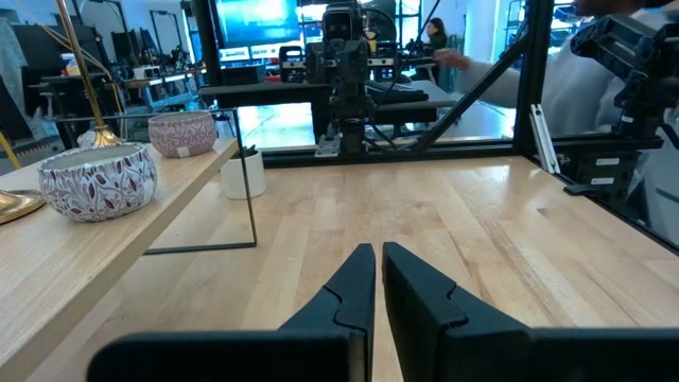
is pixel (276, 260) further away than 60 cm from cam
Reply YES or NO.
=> NO
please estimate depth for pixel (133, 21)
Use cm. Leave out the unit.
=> 420.3
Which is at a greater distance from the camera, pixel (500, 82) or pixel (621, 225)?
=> pixel (500, 82)
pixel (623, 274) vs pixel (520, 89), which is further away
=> pixel (520, 89)
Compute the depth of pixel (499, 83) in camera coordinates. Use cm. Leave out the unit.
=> 72.1
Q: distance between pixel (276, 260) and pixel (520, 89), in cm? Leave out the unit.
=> 60.0
